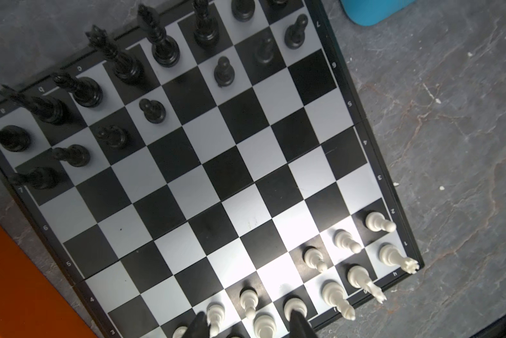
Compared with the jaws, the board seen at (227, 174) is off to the left.
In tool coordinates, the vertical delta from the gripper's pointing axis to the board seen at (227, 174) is 2.3 cm up.
